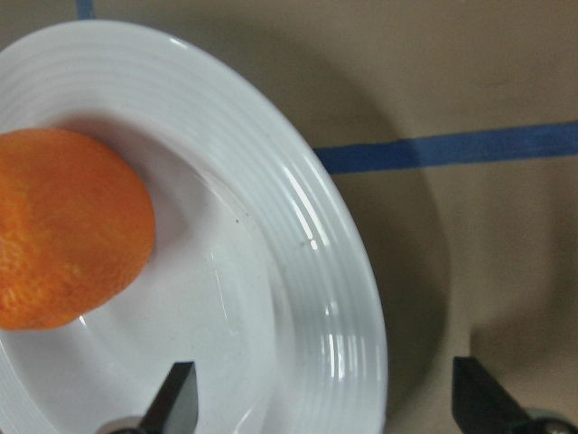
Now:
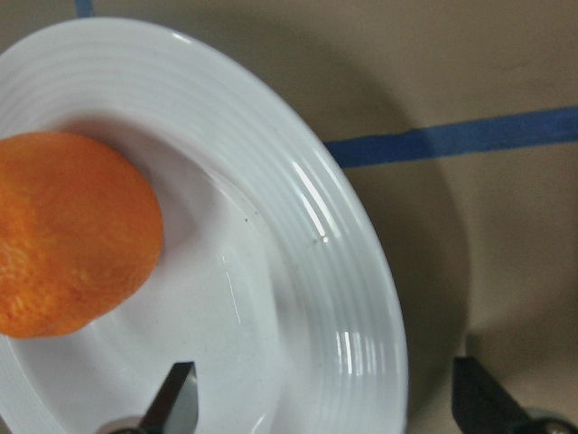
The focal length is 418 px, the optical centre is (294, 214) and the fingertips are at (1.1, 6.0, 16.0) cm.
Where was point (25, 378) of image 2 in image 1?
[10, 370]
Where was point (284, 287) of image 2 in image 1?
[271, 287]
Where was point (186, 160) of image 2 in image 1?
[180, 161]
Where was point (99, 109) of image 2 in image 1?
[97, 109]
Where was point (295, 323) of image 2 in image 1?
[281, 322]
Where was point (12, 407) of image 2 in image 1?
out of view
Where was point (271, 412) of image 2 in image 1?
[256, 410]
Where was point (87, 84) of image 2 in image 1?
[86, 84]
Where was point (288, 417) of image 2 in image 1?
[272, 414]
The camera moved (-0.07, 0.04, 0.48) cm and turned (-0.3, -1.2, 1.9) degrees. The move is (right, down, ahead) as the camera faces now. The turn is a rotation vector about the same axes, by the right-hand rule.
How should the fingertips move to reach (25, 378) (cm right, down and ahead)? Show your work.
In image 1: (10, 370)
Lens distortion: small
With the camera's turn undone = (10, 370) rotated by (0.3, 1.2, -1.9) degrees = (28, 374)
Disparity in y = 374 - 378 = -4 px, too small to triangulate
Depth ~ 20.8 cm
Right of the camera = (x - centre x) * depth / focal length = (25 - 294) * 20.8 / 418 = -13.4 cm
Down from the camera = (y - centre y) * depth / focal length = (378 - 214) * 20.8 / 418 = 8.2 cm
Offset = (right, down, depth) - fingertips = (-13.4, 8.2, 20.8) - (1.1, 6.0, 16.0) = (-14.5, 2.2, 4.8) cm
Is that point where the fingertips would close? no
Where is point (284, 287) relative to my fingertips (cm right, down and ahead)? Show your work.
In image 1: (271, 287)
Lens distortion: small
With the camera's turn undone = (271, 287) rotated by (0.3, 1.2, -1.9) degrees = (282, 285)
Disparity in x = 282 - 284 = -2 px, too small to triangulate
Depth ~ 15.3 cm
Right of the camera = (x - centre x) * depth / focal length = (284 - 294) * 15.3 / 418 = -0.4 cm
Down from the camera = (y - centre y) * depth / focal length = (287 - 214) * 15.3 / 418 = 2.7 cm
Offset = (right, down, depth) - fingertips = (-0.4, 2.7, 15.3) - (1.1, 6.0, 16.0) = (-1.5, -3.3, -0.7) cm
Is that point where the fingertips would close? no
